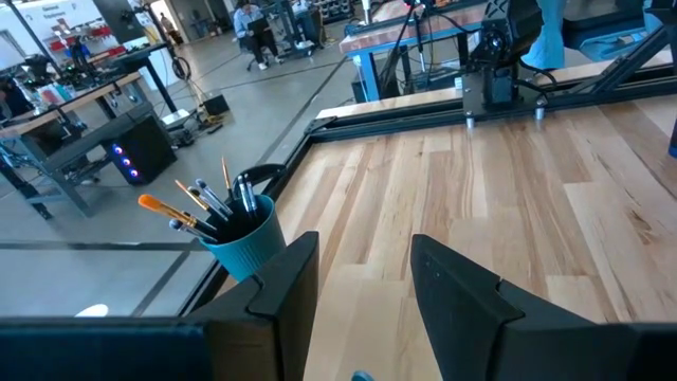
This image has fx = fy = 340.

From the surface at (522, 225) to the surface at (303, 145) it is 43.2 cm.
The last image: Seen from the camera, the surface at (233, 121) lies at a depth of 394.7 cm.
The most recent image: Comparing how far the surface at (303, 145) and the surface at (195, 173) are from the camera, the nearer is the surface at (303, 145).
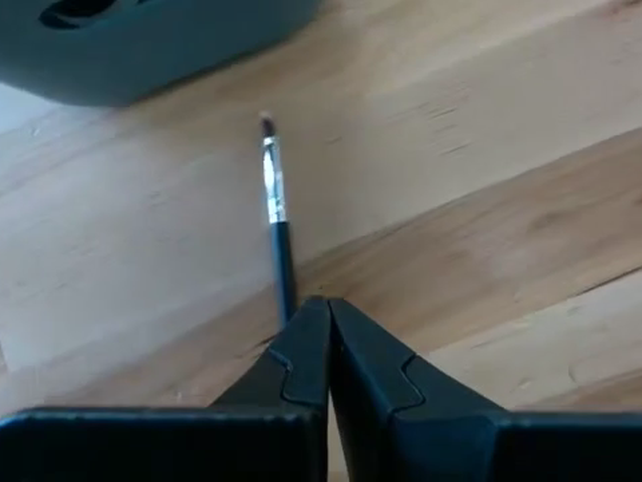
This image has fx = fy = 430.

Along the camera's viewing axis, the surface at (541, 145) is 15.5 cm out.
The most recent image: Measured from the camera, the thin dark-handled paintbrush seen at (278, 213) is 15.3 cm away.
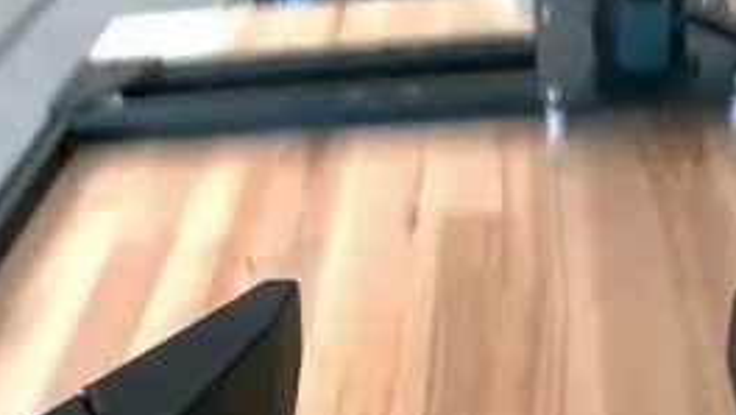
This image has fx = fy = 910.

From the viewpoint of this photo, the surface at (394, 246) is 47.6 cm away.
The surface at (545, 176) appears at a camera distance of 50.0 cm.
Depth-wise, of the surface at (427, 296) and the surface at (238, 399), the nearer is the surface at (238, 399).
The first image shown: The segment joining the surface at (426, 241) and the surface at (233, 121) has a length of 413.9 cm.
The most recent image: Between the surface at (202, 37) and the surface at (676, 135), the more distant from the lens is the surface at (202, 37).
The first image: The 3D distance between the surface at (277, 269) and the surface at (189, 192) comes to 31.4 cm.
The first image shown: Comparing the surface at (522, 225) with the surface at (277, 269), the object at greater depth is the surface at (522, 225).
